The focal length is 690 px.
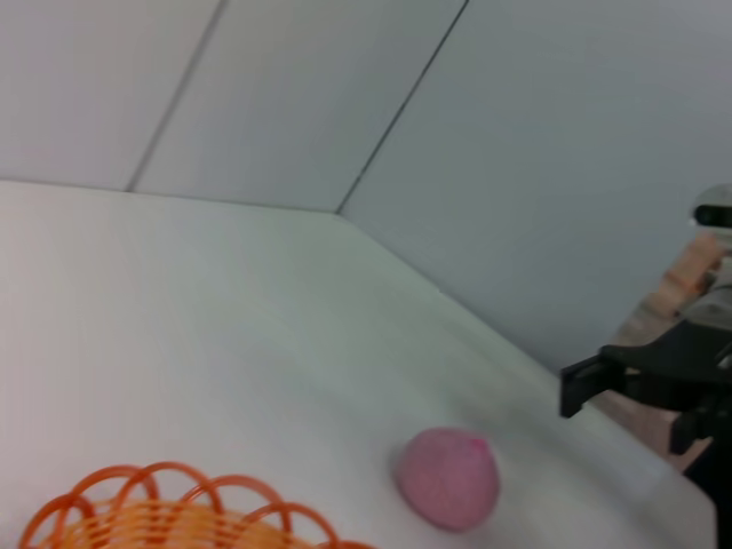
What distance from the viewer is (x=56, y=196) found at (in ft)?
1.696

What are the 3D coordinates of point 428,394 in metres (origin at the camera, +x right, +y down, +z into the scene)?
(0.058, 0.097, 0.577)

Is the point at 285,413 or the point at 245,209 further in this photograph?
the point at 245,209

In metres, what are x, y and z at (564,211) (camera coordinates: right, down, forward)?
(0.238, -0.077, 0.807)

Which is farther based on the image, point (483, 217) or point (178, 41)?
point (483, 217)

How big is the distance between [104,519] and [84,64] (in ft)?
1.134

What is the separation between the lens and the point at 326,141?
78.5 cm

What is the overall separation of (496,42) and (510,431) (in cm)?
46.1

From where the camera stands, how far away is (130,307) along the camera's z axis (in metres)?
0.438

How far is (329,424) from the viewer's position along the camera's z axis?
44.7 centimetres

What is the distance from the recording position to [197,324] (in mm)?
465

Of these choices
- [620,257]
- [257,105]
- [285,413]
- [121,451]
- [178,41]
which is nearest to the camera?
[121,451]

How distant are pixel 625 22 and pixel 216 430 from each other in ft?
2.076

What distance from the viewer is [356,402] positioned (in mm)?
494

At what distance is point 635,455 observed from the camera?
0.736 metres

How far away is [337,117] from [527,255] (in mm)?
279

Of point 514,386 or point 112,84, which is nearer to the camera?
point 112,84

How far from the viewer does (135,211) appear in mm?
571

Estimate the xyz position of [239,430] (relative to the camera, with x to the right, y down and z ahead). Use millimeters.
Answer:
(-66, 85, 389)

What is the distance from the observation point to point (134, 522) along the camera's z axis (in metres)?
0.252

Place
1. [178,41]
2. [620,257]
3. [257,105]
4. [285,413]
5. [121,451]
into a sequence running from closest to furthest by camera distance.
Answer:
[121,451]
[285,413]
[178,41]
[257,105]
[620,257]

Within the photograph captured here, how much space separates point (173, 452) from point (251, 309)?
194mm

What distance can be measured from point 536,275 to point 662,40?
11.21 inches
